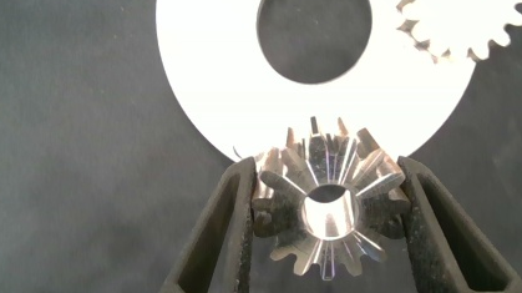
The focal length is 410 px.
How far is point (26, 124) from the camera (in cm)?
20.2
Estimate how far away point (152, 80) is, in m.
0.189
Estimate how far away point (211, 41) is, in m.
0.179
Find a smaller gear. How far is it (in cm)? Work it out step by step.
Position in the image: (457, 8)
Opposite edges: (400, 11), (517, 11)
Size in the image = 517 - 400 = 117 px
Real size ≈ 4.0 cm
Distance from the camera = focal length * real size / size in the image = 410 * 4.0 / 117 = 14.0 cm
